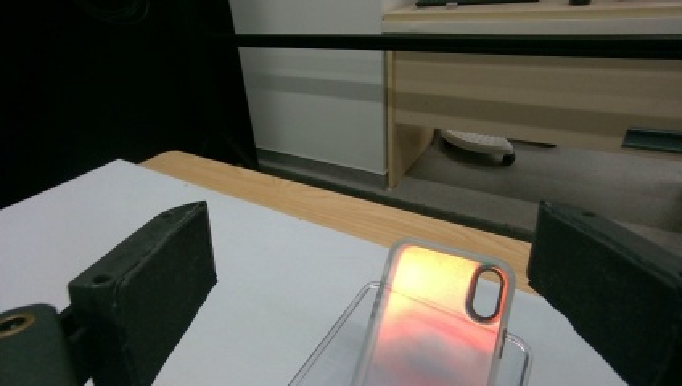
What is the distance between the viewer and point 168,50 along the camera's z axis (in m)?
1.415

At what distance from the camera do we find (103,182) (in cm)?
54.2

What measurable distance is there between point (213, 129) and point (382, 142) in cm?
76.0

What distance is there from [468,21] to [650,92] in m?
0.550

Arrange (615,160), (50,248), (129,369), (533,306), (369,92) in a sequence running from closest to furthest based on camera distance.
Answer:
(129,369)
(533,306)
(50,248)
(369,92)
(615,160)

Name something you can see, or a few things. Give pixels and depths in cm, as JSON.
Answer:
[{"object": "wooden desk", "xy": [533, 89], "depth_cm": 113.5}, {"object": "case", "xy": [438, 322], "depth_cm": 19.9}]

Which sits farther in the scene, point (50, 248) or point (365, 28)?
point (365, 28)

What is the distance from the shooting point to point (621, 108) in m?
1.036

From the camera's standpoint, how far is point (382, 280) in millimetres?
219

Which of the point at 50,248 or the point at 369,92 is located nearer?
the point at 50,248

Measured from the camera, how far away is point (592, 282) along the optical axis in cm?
7.5

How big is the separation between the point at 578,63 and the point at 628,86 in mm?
148

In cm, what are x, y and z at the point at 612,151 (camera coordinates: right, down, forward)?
(86.8, -12.9, 110.6)

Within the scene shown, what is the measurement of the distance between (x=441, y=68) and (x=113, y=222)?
3.764 ft

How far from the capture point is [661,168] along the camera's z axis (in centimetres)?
157.5

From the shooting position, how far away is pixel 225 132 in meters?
1.590

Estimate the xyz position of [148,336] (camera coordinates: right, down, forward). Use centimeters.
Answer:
(-3.7, 2.8, 6.7)

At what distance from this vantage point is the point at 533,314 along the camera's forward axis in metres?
0.281
